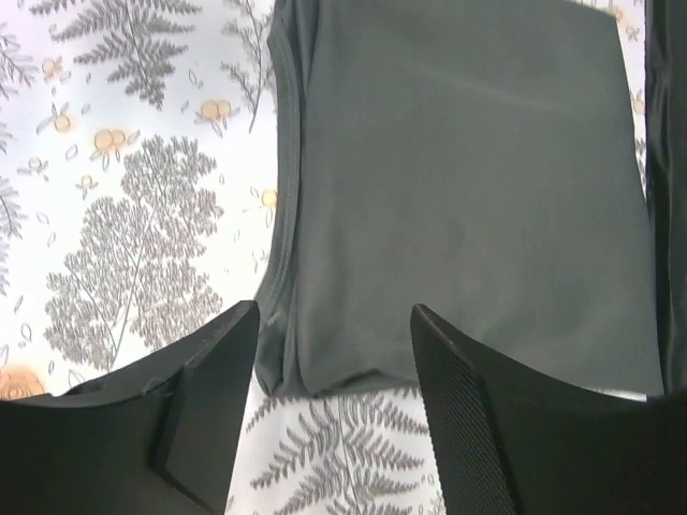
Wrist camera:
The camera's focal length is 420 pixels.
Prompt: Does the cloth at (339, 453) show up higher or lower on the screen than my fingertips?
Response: lower

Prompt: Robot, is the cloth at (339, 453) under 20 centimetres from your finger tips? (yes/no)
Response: yes

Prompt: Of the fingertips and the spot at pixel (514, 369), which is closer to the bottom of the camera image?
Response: the spot at pixel (514, 369)

